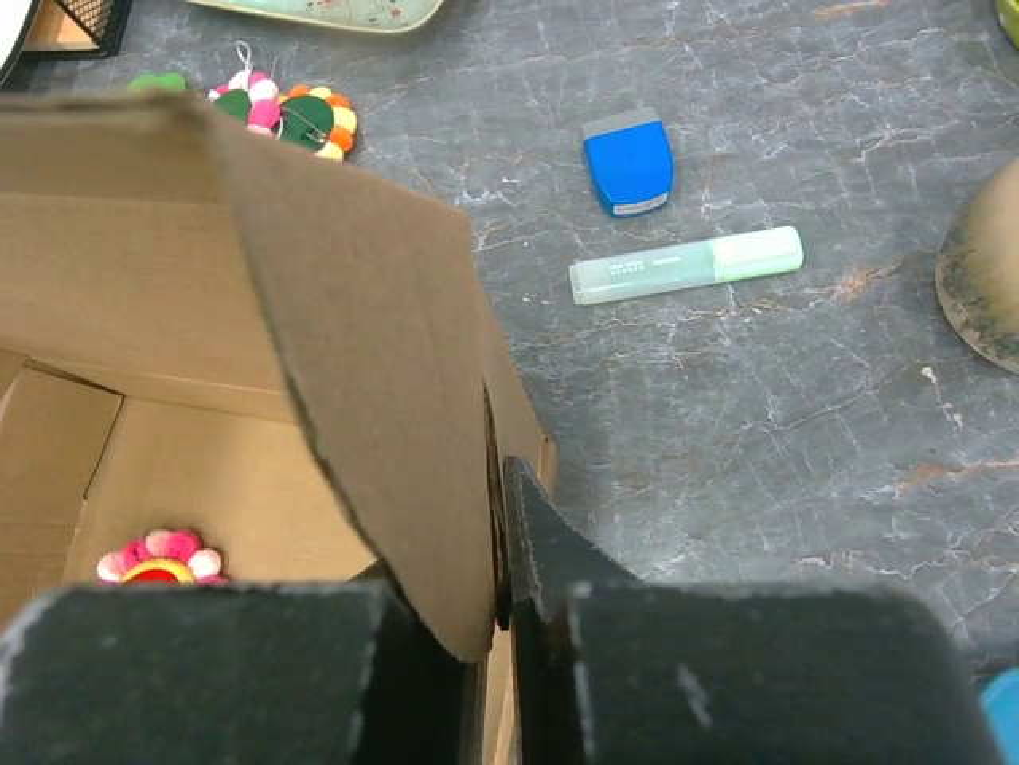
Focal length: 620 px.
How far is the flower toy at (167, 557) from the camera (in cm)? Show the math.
Actual span ≈ 5.9 cm
Opposite edges: (104, 557), (220, 557)
Apparent span = 220 - 104 = 116 px
Distance from the camera = focal length * actual span / apparent span = 620 * 5.9 / 116 = 31.5 cm
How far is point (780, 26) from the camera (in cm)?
35.8
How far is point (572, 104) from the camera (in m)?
0.363
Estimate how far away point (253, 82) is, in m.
0.369
